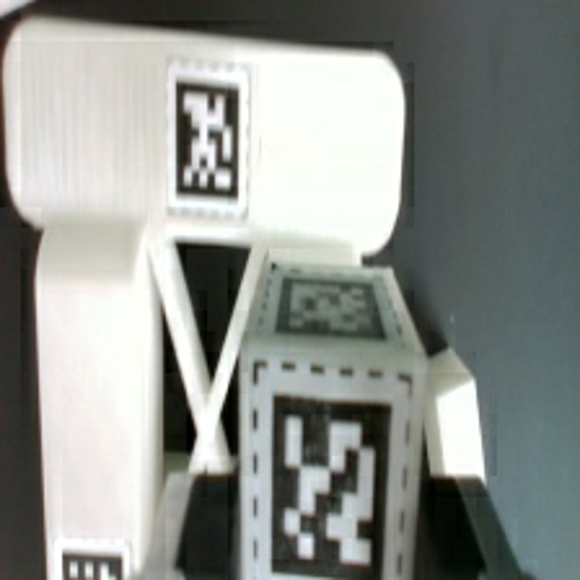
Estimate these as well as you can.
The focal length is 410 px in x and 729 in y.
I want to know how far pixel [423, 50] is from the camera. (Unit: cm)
About 21.7cm
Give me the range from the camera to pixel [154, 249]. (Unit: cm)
About 13.1cm
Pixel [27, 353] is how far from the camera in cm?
About 22.6cm
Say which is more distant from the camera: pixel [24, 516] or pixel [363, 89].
Pixel [24, 516]
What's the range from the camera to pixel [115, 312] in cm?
About 12.6cm
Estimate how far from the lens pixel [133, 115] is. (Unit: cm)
About 12.6cm
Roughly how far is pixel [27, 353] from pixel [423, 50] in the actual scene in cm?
About 23.4cm
